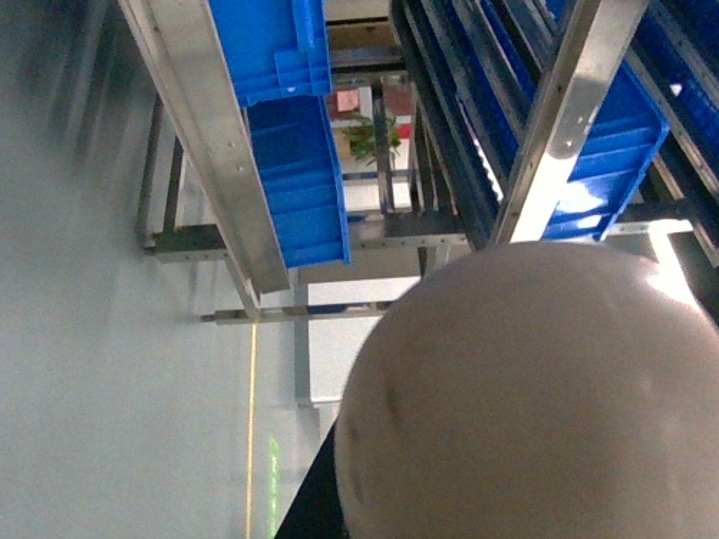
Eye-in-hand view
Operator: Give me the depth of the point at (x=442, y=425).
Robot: 7.2 centimetres
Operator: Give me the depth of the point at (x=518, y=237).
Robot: 131.2 centimetres
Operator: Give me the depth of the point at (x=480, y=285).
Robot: 8.1 centimetres
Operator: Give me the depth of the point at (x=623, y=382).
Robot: 7.0 centimetres
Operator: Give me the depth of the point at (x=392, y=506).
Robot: 7.4 centimetres
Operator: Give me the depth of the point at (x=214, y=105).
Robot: 82.9 centimetres
